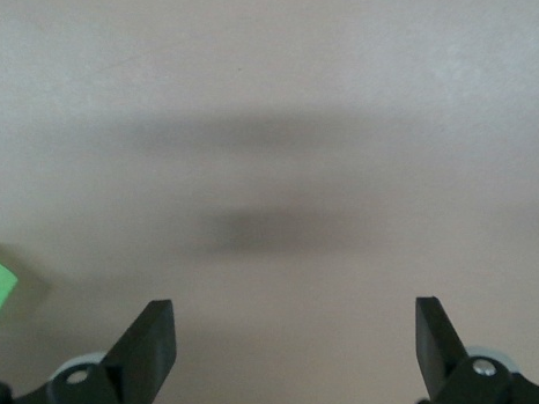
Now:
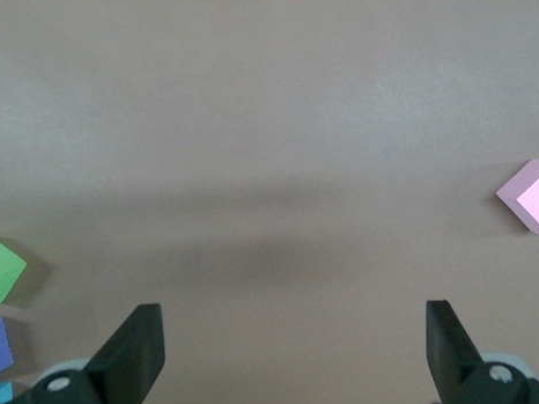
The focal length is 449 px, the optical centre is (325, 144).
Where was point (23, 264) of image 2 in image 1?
[13, 280]
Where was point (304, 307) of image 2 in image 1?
[401, 357]
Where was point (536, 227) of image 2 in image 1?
out of view
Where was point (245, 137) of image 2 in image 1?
[323, 113]
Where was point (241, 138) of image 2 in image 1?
[316, 114]
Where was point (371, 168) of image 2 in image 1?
[513, 166]
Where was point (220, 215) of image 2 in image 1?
[283, 226]
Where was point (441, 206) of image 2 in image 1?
out of view
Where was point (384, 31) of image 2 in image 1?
out of view
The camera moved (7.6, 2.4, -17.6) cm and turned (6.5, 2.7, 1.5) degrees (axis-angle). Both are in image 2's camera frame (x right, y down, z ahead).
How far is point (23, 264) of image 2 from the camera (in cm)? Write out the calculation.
In image 1: (13, 280)
Lens distortion: small
Without the rotation = (13, 280) rotated by (-6.5, -2.7, -1.5) degrees = (-30, 353)
Parallax in y = 353 − 264 = 89 px
Pixels from centre = 353 − 144 = 209 px
Depth = (focal length × move down − pixels from centre × move ahead) ÷ parallax = (449 × 2.4 − 209 × (-17.6)) ÷ 89 = (1077.6 − (-3678.4)) ÷ 89 = 4756 ÷ 89 = 53.4 cm
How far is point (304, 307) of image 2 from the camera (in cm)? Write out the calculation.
In image 1: (401, 357)
Lens distortion: small
Without the rotation = (401, 357) rotated by (-6.5, -2.7, -1.5) degrees = (390, 419)
Parallax in y = 419 − 307 = 112 px
Pixels from centre = 419 − 144 = 275 px
Depth = (focal length × move down − pixels from centre × move ahead) ÷ parallax = (449 × 2.4 − 275 × (-17.6)) ÷ 112 = (1077.6 − (-4840)) ÷ 112 = 5917.6 ÷ 112 = 52.8 cm
